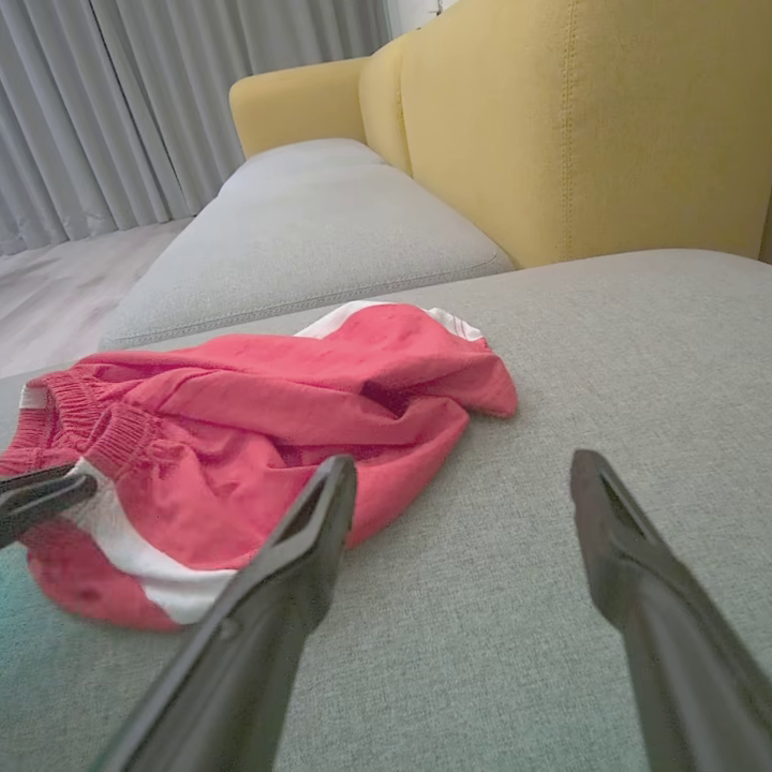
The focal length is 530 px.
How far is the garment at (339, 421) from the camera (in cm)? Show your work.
True span ≈ 21.0 cm
Opposite edges: (63, 515), (504, 366)
Span in pixels = √((504 - 63)² + (515 - 366)²) = 465 px
Distance = focal length × true span / span in pixels = 530 × 21.0 / 465 = 23.9 cm
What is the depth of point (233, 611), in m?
0.07
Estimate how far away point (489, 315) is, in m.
0.41
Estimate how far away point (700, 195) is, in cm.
64.5
